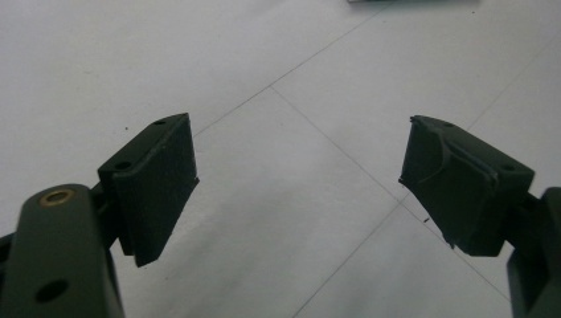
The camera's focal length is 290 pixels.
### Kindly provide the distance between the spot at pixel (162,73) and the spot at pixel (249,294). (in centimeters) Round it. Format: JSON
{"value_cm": 13}

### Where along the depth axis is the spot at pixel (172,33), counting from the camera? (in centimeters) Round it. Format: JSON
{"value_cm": 18}

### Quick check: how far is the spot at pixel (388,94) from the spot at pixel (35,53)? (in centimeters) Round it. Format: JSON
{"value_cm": 21}

